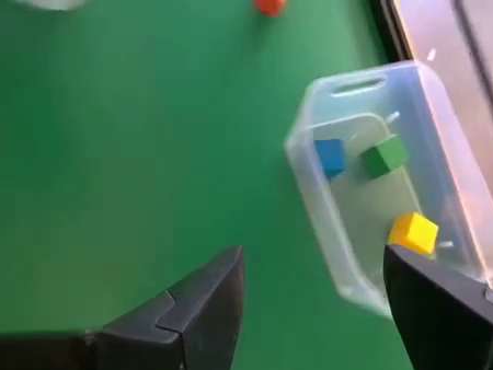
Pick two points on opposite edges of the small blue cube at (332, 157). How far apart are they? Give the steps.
Actual size ≈ 3.2 cm
Endpoints: (327, 140), (338, 173)
Size in pixels = sqrt((338 - 327)^2 + (173 - 140)^2) = 35 px
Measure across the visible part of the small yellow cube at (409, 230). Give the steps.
Actual size ≈ 4.3 cm
Endpoints: (391, 225), (436, 238)
Size in pixels = sqrt((436 - 391)^2 + (238 - 225)^2) = 47 px
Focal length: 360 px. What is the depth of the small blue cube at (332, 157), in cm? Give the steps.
Distance = focal length * actual size / size in pixels = 360 * 3.2 / 35 = 32.9 cm
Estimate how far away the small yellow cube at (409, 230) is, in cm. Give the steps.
Distance = focal length * actual size / size in pixels = 360 * 4.3 / 47 = 32.9 cm
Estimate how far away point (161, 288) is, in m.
0.28
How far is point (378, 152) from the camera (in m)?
0.34
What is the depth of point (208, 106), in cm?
32.7
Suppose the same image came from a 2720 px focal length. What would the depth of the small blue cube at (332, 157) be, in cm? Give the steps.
Distance = focal length * actual size / size in pixels = 2720 * 3.2 / 35 = 248.7 cm
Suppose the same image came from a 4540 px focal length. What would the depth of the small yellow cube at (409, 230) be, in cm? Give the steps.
Distance = focal length * actual size / size in pixels = 4540 * 4.3 / 47 = 415.4 cm
